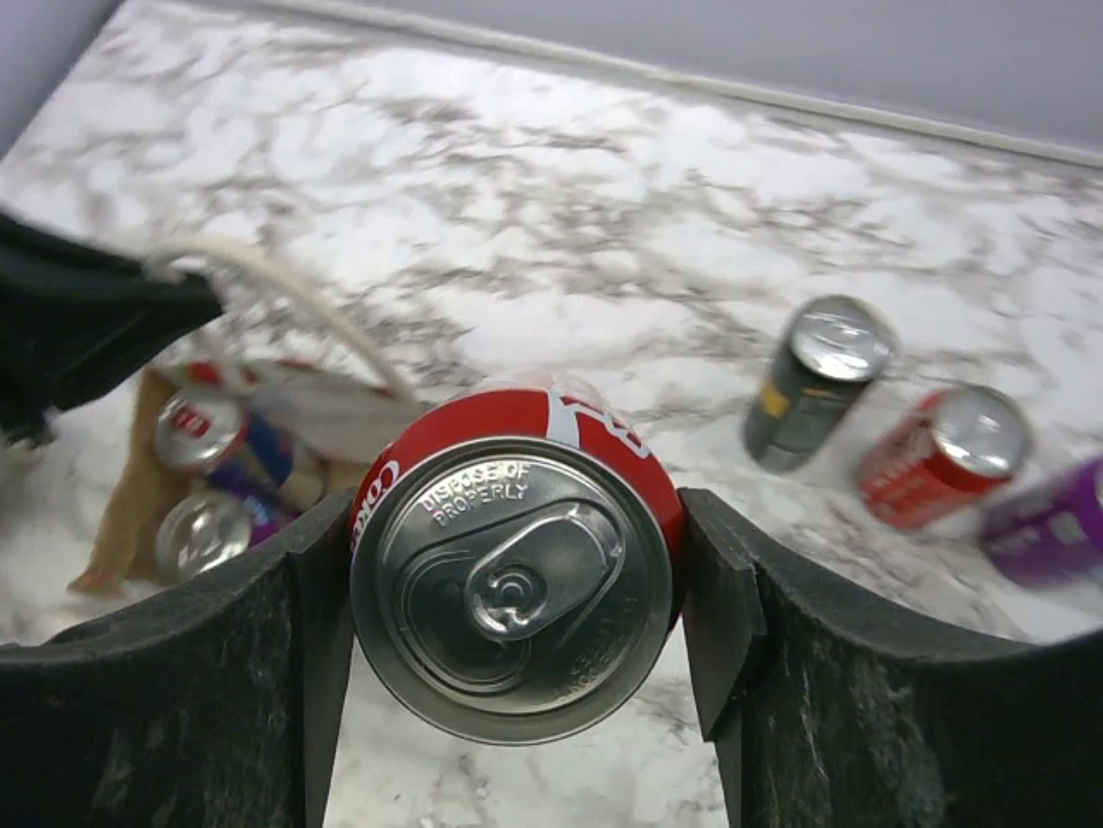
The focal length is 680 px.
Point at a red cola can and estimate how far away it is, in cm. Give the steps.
Pixel: (519, 521)
Opposite edges: (517, 380), (517, 742)
Apparent size = 742 - 380 = 362 px
Actual size: about 6.5 cm
Distance = focal length * actual size / apparent size = 680 * 6.5 / 362 = 12.2 cm
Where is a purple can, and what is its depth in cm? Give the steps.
Pixel: (1040, 535)
Opposite edges: (1035, 489), (1074, 577)
Apparent size = sqrt((1074 - 1035)^2 + (577 - 489)^2) = 96 px
Actual size: about 5.4 cm
Distance = focal length * actual size / apparent size = 680 * 5.4 / 96 = 38.3 cm
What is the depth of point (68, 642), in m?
0.072
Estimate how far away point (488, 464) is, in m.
0.112
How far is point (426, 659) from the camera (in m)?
0.115
